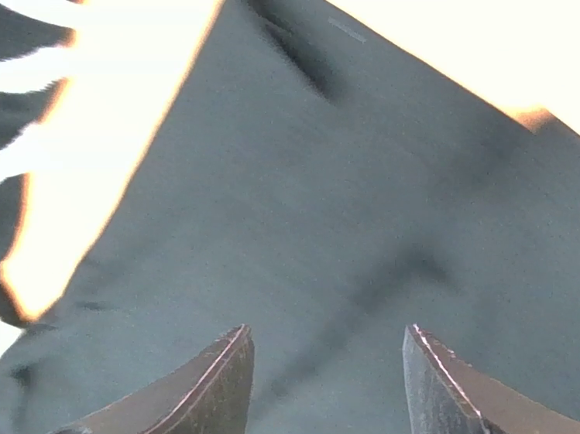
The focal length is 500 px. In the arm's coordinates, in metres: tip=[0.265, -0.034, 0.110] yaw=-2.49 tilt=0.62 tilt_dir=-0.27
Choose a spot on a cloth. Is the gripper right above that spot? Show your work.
Cloth: at (444, 232)
Where the gripper would land: (412, 237)
Error right in the image: about 0.014 m
Error up in the image: about 0.004 m
Image right, in the arm's axes = (cos(yaw), sin(yaw)) = (cos(-2.49), sin(-2.49)) = (-0.795, -0.606)
Image up, in the arm's axes = (-sin(yaw), cos(yaw)) = (0.606, -0.795)
Move = error right * image right + error up * image up = 0.014 * (-0.795, -0.606) + 0.004 * (0.606, -0.795) = (-0.009, -0.012) m
New position = tip + move = (0.265, -0.034) + (-0.009, -0.012) = (0.256, -0.046) m
Distance to move = sqrt((-0.009)^2 + (-0.012)^2) = 0.015 m
Lined up (within 0.02 m)? 0.015 < 0.02, so yes
